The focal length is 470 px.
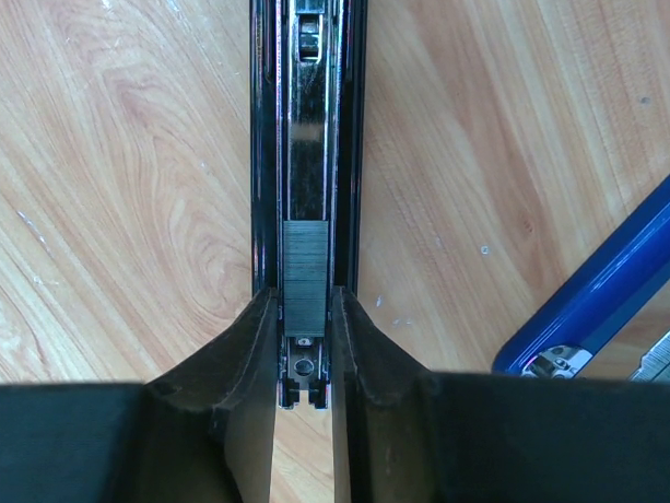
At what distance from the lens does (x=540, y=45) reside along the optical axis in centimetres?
14.1

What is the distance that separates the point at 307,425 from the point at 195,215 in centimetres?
9.6

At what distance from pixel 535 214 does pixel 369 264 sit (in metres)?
0.06

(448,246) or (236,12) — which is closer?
(236,12)

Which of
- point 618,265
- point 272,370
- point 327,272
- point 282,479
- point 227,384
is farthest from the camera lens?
point 282,479

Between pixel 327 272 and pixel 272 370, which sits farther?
pixel 327 272

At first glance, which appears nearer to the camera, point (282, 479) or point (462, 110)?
point (462, 110)

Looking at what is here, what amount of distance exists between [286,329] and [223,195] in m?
0.05

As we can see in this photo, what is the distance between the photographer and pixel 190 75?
0.14 metres

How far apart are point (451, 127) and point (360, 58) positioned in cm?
4.1

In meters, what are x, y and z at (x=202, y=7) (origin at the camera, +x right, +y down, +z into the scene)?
(-0.038, -0.070, 0.131)

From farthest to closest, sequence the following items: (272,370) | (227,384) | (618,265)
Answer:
(618,265) → (272,370) → (227,384)

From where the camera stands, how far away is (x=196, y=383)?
0.07 meters

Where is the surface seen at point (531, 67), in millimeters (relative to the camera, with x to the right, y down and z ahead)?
(59, -55, 143)

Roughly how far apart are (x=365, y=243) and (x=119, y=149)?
0.09 metres

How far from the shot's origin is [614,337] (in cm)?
18.2

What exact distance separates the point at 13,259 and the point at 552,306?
0.623 ft

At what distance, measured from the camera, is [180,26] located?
0.13m

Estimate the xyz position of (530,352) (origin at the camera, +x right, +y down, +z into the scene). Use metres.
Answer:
(0.069, 0.036, 0.171)

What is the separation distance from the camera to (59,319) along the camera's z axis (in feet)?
0.54

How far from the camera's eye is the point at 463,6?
0.14 m

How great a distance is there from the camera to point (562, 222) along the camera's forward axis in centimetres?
16.2

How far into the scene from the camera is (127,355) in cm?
17.2
